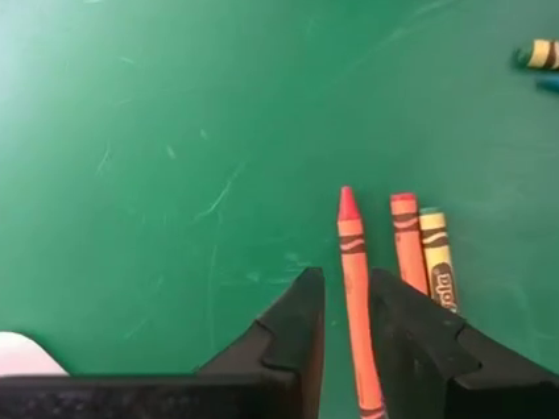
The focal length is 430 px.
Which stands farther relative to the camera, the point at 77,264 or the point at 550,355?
the point at 77,264

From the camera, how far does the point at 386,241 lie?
0.151m

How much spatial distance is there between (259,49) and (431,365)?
132mm

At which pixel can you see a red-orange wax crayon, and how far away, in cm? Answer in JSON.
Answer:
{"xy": [353, 315], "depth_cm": 14.6}

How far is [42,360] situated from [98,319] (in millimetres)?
26

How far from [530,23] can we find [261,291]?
0.442ft

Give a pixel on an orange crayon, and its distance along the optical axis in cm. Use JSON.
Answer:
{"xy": [408, 239], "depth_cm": 14.3}

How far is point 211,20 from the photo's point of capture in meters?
0.165

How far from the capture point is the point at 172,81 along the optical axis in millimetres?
168

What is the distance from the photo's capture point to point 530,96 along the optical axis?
0.141 metres

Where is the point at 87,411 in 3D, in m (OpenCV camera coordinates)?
(-0.016, 0.017, 0.036)

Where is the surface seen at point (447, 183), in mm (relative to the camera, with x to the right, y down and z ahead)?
(59, -9, 147)

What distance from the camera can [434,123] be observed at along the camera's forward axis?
0.148 m

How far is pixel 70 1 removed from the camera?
17.7 cm

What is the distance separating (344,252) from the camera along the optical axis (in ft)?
0.483

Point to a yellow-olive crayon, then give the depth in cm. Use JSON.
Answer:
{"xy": [434, 256], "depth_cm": 14.1}

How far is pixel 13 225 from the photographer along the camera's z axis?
182mm

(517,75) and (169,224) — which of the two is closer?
(517,75)

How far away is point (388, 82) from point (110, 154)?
11.1 cm
